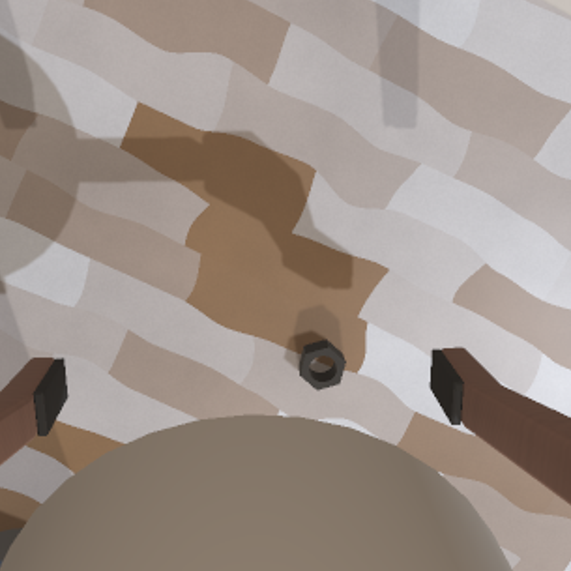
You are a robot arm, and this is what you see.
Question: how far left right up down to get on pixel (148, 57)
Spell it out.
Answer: Left three centimetres and up eight centimetres.

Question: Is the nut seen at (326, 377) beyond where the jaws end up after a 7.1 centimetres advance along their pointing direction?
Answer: No.

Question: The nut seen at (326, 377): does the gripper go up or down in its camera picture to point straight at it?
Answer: Down.

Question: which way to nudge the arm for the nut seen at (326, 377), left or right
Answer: Right.

